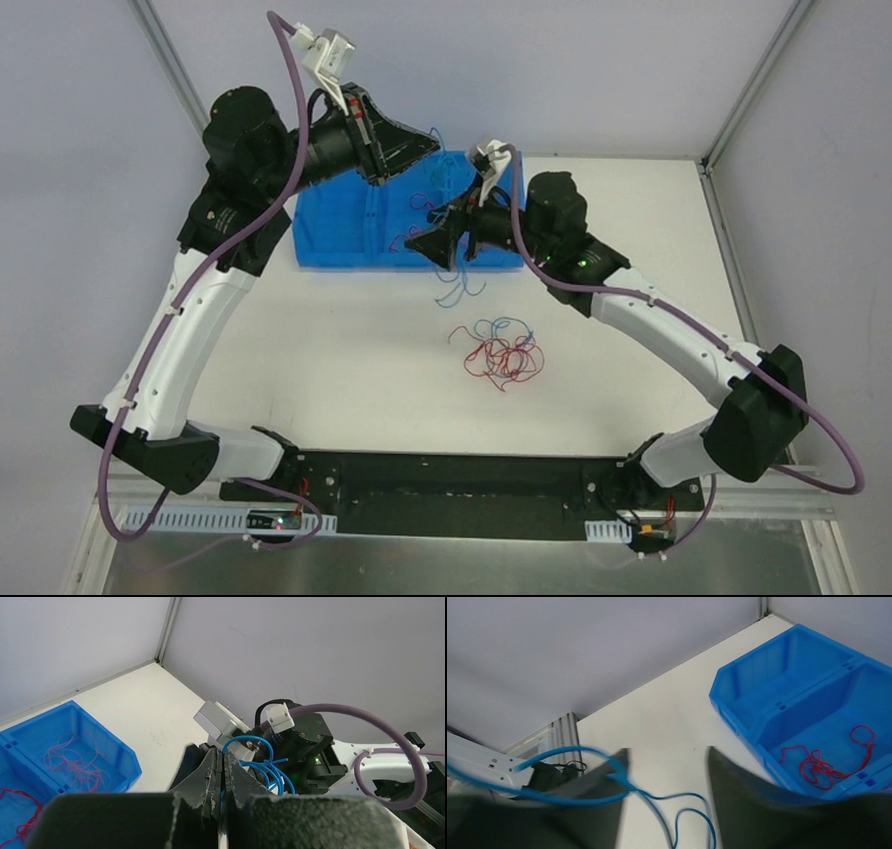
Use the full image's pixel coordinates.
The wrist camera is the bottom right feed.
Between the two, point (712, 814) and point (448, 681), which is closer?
point (712, 814)

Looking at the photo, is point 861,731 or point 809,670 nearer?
point 861,731

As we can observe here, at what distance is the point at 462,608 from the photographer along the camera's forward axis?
46.8 centimetres

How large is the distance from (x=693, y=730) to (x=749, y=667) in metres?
0.189

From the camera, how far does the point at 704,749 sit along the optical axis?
1.657ft

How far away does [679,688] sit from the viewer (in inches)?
25.27

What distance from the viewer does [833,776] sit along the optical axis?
38.6 centimetres

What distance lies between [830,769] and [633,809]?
1.252 feet

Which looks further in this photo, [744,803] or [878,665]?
[878,665]

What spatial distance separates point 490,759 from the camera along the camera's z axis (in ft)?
1.321

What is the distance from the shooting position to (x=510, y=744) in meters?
0.742

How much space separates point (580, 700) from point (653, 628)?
1.058 ft

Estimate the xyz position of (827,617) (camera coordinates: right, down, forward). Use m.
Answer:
(0.392, -0.268, 0.557)

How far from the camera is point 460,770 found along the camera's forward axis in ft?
1.186

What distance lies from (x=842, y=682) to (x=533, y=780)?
0.614 meters

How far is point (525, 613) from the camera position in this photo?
0.512m

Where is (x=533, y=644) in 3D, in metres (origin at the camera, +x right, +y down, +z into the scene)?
(-0.341, -0.201, 0.562)

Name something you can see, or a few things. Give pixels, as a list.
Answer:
- blue cable (680, 799)
